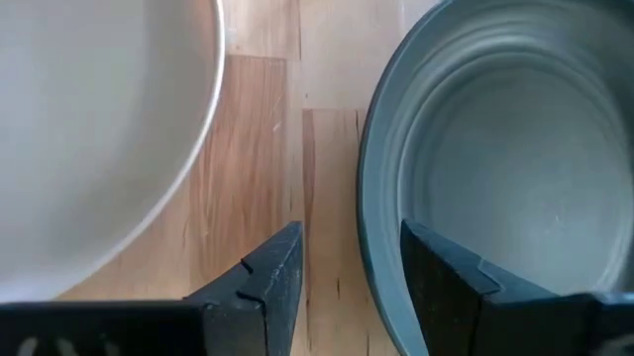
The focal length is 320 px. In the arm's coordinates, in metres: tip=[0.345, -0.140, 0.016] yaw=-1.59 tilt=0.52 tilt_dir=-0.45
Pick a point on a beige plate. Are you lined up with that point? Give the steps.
Beige plate: at (89, 129)
Going straight down, the gripper lands at: (332, 229)
Offset right in the image ≈ -0.093 m
Offset up in the image ≈ 0.037 m
Image right, in the arm's axes = (cos(yaw), sin(yaw)) = (cos(-1.59), sin(-1.59)) = (-0.019, -1.000)
Image up, in the arm's axes = (-sin(yaw), cos(yaw)) = (1.000, -0.019)
Move = offset right * image right + offset up * image up = -0.093 * (-0.019, -1.000) + 0.037 * (1.000, -0.019) = (0.039, 0.092) m
New position = tip + move = (0.345, -0.140) + (0.039, 0.092) = (0.384, -0.048) m
Length of the move = sqrt(0.039^2 + 0.092^2) = 0.100 m
Lined up (within 0.02 m)? 0.100 >= 0.02, so no
